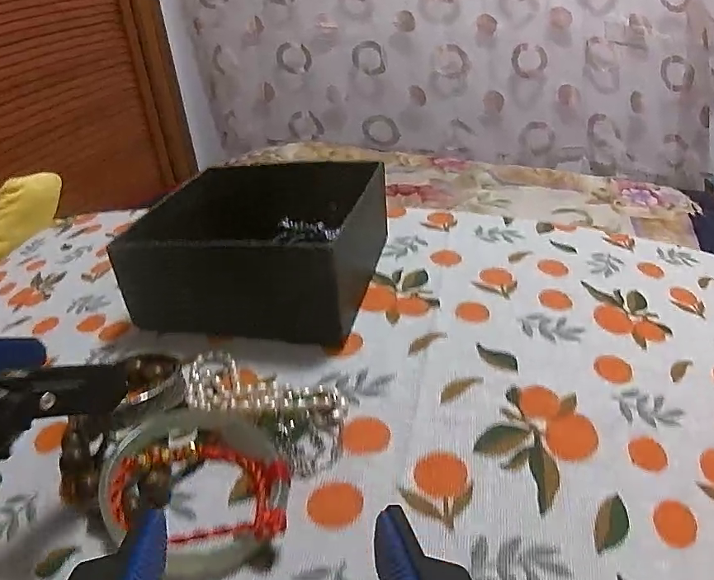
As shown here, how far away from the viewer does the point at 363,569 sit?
0.487ft

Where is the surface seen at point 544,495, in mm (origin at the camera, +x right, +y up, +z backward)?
(72, -72, -170)

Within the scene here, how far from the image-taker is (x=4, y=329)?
303 millimetres

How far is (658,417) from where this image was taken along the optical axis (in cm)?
19.8

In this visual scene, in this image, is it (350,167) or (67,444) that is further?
(350,167)

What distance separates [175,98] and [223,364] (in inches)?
84.32

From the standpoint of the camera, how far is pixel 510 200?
1.17m

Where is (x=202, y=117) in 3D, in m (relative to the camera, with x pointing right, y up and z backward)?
(-0.693, 0.848, -2.260)

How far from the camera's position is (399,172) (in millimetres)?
1376

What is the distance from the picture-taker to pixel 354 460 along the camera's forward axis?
0.19 metres

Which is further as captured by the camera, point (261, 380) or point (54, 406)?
point (261, 380)

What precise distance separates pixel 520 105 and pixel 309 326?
197.7 cm

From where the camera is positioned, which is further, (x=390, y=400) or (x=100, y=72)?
(x=100, y=72)

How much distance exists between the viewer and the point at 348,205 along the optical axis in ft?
1.11

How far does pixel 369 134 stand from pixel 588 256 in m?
1.94

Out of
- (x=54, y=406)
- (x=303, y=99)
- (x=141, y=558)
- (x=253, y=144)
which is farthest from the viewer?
(x=253, y=144)

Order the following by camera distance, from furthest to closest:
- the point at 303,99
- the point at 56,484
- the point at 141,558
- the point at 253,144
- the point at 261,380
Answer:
the point at 253,144, the point at 303,99, the point at 261,380, the point at 56,484, the point at 141,558

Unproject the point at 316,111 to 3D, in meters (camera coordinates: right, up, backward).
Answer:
(-0.152, 0.796, -2.163)

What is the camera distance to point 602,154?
1.90 meters

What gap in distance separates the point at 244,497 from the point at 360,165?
0.733 ft

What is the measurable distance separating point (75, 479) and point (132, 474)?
32mm

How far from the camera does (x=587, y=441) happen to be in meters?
0.19

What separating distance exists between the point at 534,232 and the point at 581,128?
183.5cm
